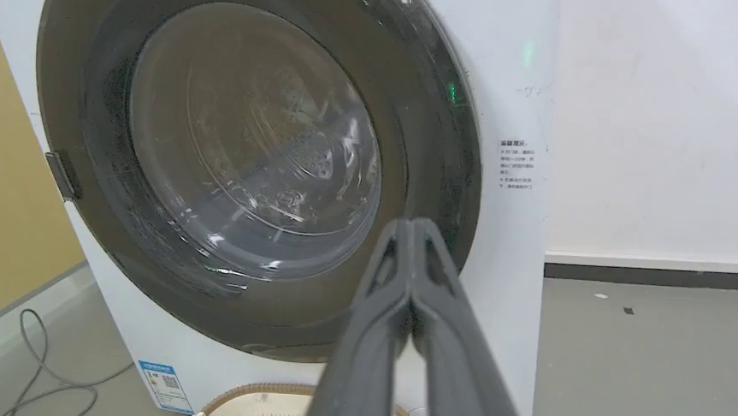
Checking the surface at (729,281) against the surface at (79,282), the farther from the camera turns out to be the surface at (79,282).
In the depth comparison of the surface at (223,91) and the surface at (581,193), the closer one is the surface at (223,91).
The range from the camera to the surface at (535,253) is 400 millimeters.
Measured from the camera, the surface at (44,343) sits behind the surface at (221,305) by 484 millimeters.
